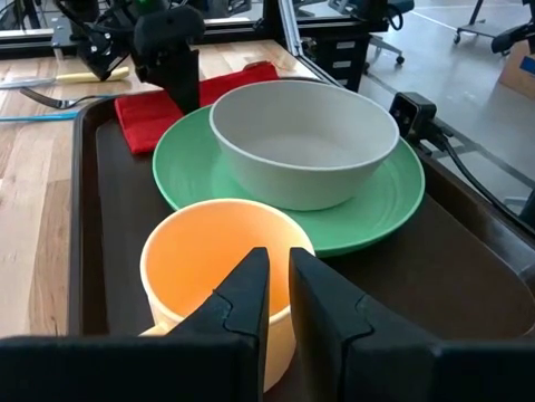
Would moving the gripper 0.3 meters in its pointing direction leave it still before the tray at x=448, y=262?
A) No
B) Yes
A) No

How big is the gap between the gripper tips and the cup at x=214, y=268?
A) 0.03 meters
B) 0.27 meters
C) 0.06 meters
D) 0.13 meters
D) 0.13 meters

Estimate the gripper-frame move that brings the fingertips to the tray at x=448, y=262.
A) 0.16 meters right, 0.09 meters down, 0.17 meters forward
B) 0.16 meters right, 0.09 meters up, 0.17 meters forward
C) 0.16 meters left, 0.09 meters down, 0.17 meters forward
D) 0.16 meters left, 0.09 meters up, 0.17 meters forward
A) 0.16 meters right, 0.09 meters down, 0.17 meters forward

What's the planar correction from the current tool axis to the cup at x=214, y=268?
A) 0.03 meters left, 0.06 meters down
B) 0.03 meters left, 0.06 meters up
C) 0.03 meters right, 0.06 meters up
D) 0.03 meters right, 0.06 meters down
A) 0.03 meters left, 0.06 meters down

